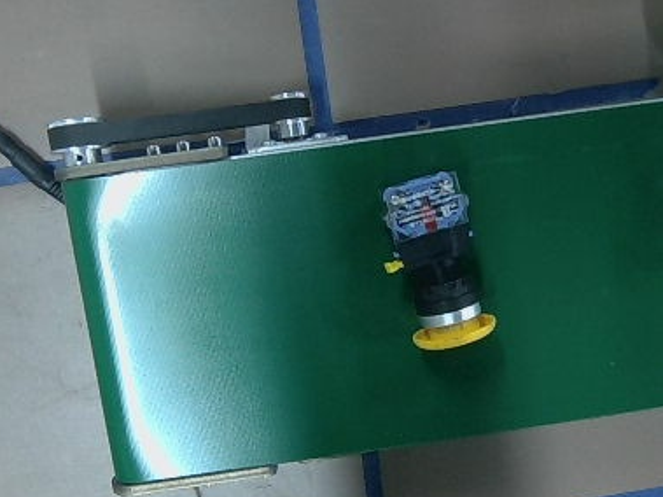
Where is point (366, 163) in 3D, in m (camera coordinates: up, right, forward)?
(0.039, 0.016, 0.380)

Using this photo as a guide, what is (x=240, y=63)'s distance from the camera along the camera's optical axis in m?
0.441

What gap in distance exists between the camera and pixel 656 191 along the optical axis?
391 millimetres

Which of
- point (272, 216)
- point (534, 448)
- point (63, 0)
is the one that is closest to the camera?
point (272, 216)

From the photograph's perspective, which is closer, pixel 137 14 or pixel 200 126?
pixel 200 126

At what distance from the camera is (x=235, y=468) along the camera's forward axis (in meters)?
0.390

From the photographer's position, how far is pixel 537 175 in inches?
15.21

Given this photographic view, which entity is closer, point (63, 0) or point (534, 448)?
point (63, 0)

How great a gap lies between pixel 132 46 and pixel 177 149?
0.085m

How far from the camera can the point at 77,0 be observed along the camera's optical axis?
43.2 centimetres

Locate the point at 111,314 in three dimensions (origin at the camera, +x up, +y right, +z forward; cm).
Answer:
(-3.1, -10.4, 38.1)

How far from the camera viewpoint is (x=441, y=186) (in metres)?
0.378

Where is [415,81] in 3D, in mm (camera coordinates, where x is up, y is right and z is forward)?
(91, 46, 447)

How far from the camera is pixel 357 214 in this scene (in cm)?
38.2

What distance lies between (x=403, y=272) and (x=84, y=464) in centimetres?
22.2

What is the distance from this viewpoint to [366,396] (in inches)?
15.38

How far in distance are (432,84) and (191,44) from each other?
0.132 metres

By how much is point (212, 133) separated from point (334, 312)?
10.5 centimetres

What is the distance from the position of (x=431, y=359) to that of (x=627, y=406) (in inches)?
3.98

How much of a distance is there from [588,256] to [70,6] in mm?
295

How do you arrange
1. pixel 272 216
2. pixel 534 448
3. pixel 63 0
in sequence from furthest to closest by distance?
pixel 534 448 → pixel 63 0 → pixel 272 216

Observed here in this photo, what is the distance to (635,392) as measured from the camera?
399 millimetres

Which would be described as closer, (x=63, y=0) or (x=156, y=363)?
(x=156, y=363)
